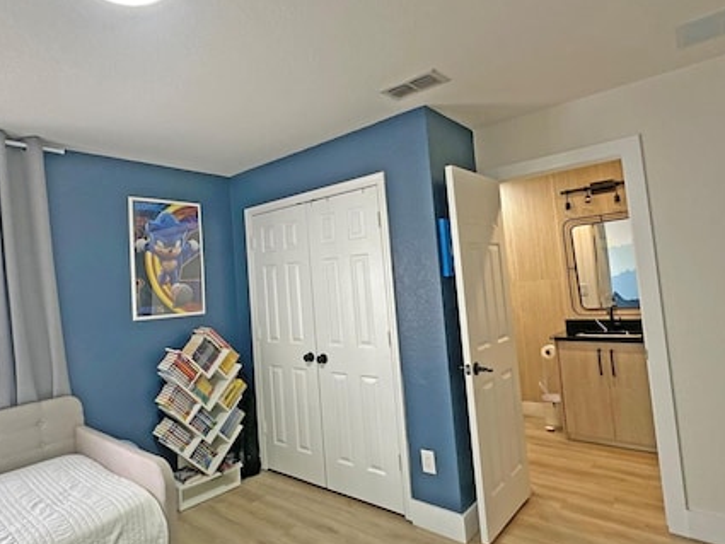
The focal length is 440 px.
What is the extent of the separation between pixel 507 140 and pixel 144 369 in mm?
2857

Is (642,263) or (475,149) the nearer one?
(642,263)

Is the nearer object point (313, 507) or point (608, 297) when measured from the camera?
point (313, 507)

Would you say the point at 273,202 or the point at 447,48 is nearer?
the point at 447,48

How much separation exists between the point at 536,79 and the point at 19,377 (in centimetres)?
316

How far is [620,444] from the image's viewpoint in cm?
379

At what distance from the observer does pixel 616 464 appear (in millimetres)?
3444

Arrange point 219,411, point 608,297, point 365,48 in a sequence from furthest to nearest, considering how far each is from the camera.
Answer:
point 608,297, point 219,411, point 365,48

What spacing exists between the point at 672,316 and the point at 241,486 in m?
2.80

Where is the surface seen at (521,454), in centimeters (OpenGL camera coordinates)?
(93, -111, -289)

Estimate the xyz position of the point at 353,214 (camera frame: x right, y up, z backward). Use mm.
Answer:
(-77, 375, -2818)

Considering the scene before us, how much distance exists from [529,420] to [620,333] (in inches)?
46.5

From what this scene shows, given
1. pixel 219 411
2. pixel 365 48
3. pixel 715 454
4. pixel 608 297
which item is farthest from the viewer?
pixel 608 297

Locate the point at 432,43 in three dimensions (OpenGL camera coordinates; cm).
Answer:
(27, 96, -187)

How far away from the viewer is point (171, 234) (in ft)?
10.2

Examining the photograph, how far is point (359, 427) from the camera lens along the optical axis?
2.85m

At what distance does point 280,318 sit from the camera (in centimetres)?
323

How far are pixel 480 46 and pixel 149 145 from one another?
2026 millimetres

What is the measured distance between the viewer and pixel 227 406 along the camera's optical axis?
3013 millimetres

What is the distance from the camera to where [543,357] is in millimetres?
4530

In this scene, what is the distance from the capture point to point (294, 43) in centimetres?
172

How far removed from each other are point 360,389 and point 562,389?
2068 mm

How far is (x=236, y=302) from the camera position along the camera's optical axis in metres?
3.54
